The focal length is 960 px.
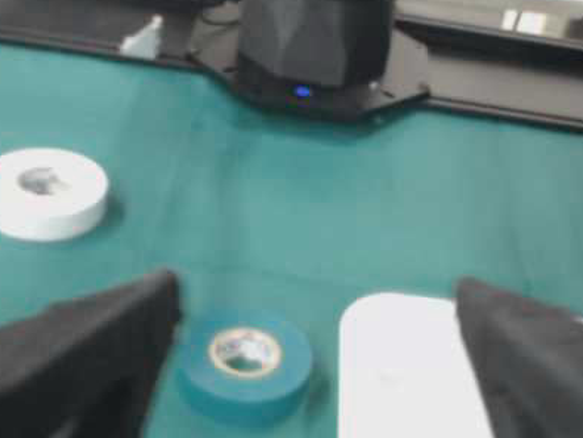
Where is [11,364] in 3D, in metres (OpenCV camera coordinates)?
(-0.029, 0.015, 0.102)

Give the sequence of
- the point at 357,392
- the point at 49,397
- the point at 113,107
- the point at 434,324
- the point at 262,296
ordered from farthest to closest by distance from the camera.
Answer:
the point at 113,107 > the point at 262,296 > the point at 434,324 > the point at 357,392 > the point at 49,397

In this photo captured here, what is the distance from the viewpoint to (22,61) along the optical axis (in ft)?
2.575

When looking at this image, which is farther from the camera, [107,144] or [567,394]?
[107,144]

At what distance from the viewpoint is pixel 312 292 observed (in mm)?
585

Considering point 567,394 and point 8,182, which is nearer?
point 567,394

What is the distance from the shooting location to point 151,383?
0.140m

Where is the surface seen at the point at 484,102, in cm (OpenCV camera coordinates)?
(16.7, -10.1, 83.1)

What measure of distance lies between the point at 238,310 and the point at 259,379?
0.188 ft

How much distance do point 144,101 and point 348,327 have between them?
0.331 meters

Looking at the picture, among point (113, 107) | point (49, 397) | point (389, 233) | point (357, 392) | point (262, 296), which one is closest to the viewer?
point (49, 397)

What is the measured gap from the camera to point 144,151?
2.281 ft

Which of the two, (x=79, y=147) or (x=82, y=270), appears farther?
(x=79, y=147)

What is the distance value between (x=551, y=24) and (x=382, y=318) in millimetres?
790

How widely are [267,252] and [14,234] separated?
6.05 inches

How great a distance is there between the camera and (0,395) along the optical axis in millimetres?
93

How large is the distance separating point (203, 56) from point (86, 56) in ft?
0.321

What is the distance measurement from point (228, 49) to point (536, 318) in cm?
70.4

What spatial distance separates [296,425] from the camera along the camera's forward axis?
0.491 meters

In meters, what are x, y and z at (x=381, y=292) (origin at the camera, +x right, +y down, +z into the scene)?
(0.055, 0.045, 0.592)

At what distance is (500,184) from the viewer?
724 millimetres

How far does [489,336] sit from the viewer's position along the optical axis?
13.6 cm

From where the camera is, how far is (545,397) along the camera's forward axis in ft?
0.364
